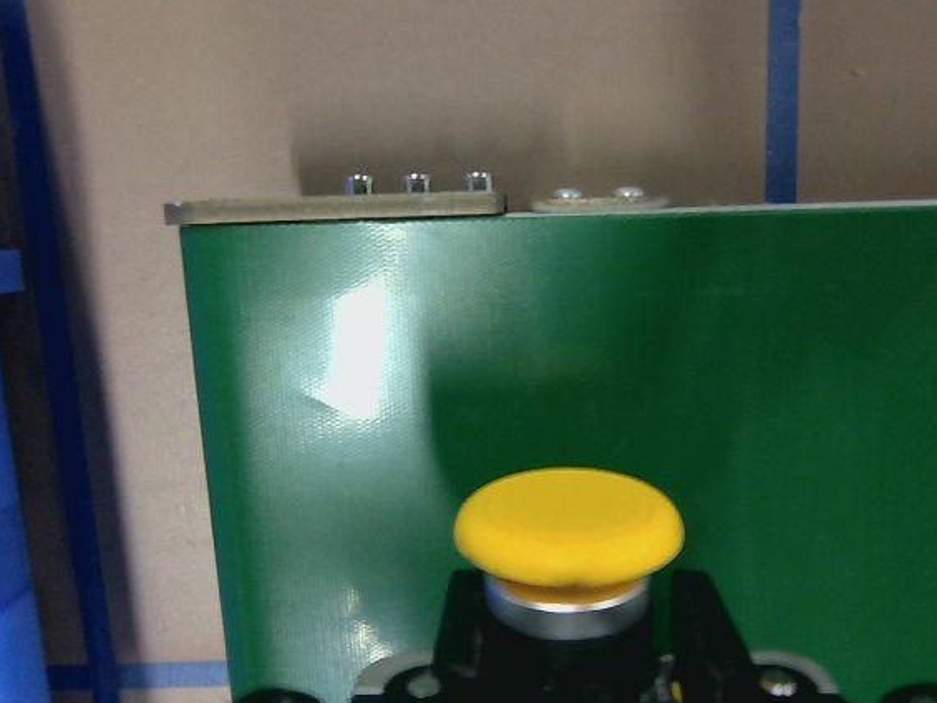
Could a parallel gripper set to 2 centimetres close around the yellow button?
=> No.
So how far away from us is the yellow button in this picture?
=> 13.0 centimetres.
